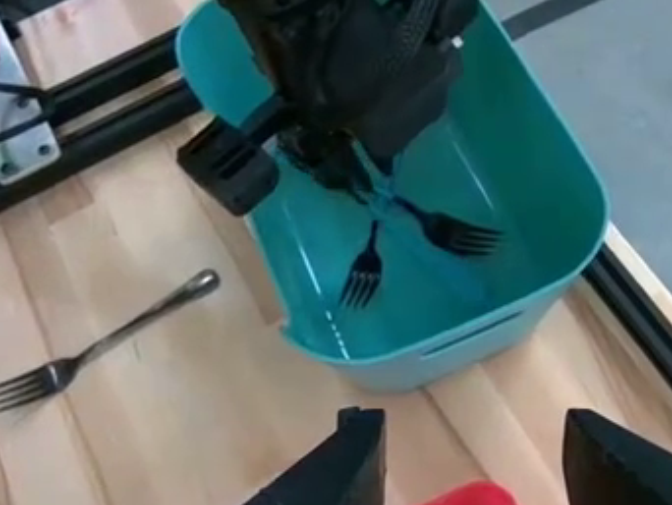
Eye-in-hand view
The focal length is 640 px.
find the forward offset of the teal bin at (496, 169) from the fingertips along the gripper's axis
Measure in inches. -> That'd be 14.5 in.
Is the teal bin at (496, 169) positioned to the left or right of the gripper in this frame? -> The teal bin at (496, 169)? right.
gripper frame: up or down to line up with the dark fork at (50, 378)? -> The gripper should go down.
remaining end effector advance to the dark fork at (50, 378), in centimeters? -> 30.5 cm along the approach axis.
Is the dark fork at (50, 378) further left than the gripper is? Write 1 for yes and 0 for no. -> 1
